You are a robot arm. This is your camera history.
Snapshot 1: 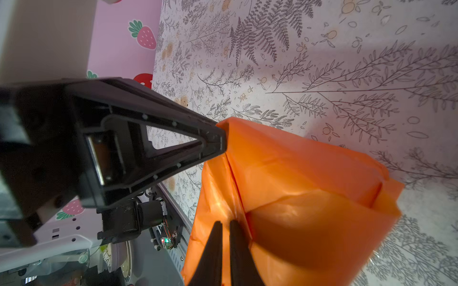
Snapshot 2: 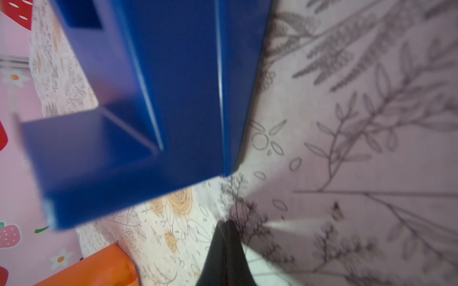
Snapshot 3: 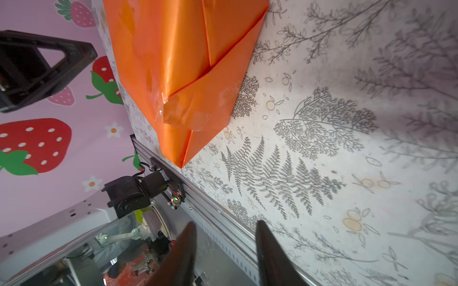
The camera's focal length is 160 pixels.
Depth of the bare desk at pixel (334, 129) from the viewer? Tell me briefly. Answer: That's 0.127 meters.
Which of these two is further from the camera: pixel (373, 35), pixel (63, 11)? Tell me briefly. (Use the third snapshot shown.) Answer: Pixel (63, 11) sits farther back.
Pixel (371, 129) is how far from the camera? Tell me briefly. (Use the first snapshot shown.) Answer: Depth: 0.150 meters.
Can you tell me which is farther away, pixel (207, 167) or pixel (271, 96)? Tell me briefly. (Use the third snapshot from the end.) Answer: Pixel (271, 96) sits farther back.
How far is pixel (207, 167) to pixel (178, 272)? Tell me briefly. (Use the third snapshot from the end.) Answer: Somewhere around 0.410 meters.
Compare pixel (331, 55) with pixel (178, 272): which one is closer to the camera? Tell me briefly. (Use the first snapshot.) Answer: Pixel (331, 55) sits closer.
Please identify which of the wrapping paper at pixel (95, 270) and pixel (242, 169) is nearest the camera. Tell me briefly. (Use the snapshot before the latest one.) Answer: The closer one is pixel (242, 169).
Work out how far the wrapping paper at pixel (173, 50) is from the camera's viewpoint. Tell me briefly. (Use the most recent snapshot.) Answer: 0.095 meters from the camera.
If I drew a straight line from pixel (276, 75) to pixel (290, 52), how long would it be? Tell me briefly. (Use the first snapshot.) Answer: ~0.030 meters
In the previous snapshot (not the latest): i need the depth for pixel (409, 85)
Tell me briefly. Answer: Depth: 0.047 meters.
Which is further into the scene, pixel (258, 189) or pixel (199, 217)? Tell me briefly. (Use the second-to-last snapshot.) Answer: Farther: pixel (199, 217)
